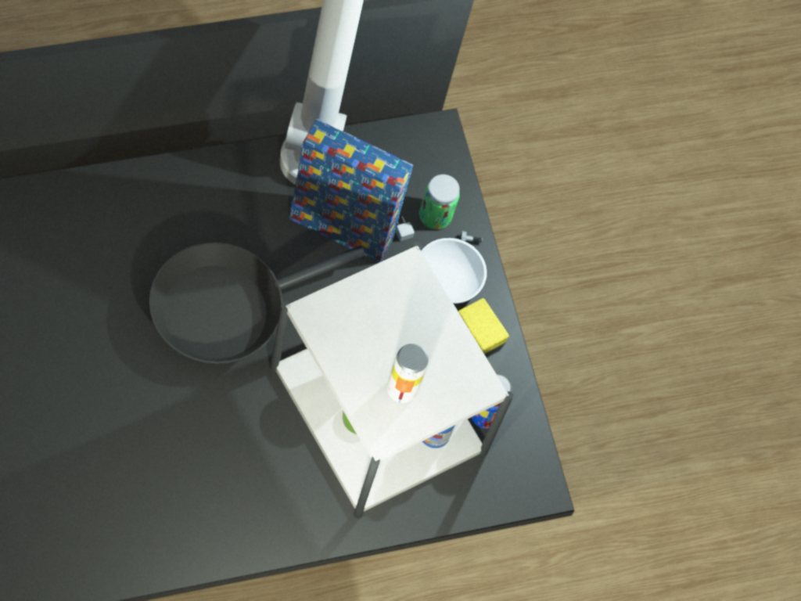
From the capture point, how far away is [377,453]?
353.9cm

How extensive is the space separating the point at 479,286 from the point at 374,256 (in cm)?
20.3

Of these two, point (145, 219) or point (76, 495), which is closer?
point (76, 495)

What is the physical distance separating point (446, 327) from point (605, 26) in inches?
71.39

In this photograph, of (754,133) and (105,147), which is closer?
(105,147)

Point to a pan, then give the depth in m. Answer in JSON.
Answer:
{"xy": [224, 300], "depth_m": 3.909}

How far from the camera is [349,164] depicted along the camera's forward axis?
3.731 meters

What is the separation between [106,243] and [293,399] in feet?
1.497

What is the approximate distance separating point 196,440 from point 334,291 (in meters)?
0.386

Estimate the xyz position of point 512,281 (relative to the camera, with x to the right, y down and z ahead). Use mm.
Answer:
(258, -44, 4931)

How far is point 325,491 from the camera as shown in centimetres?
378.1

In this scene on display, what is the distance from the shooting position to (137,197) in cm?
397.9

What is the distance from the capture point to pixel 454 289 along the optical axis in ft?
13.051

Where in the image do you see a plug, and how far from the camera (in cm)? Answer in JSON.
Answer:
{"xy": [404, 231], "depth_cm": 399.5}

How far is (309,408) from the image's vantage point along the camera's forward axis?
12.552 feet

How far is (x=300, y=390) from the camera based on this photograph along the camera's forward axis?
3839mm

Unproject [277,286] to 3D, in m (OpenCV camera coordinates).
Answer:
(-0.224, -0.026, 3.890)

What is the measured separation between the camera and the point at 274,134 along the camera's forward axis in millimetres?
4226

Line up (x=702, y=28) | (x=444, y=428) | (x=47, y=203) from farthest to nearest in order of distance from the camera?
(x=702, y=28)
(x=47, y=203)
(x=444, y=428)
